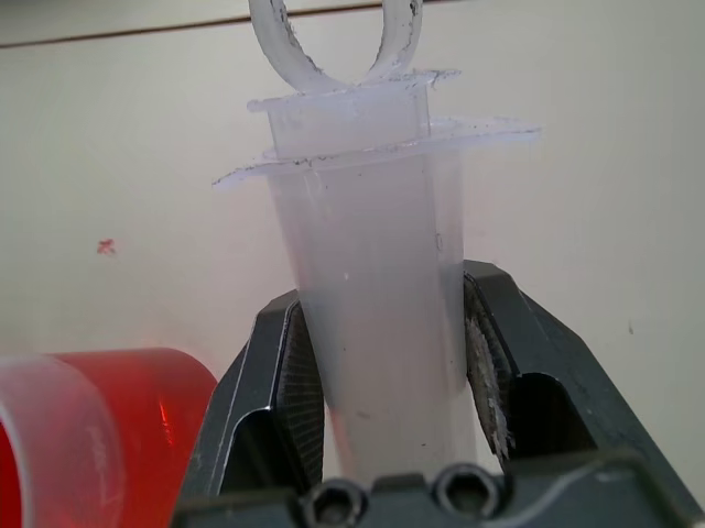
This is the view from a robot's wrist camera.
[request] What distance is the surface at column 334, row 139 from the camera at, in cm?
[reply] 6.8
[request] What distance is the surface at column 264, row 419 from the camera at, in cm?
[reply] 6.0
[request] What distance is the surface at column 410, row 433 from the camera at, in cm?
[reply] 8.3
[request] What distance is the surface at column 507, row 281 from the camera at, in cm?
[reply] 7.3
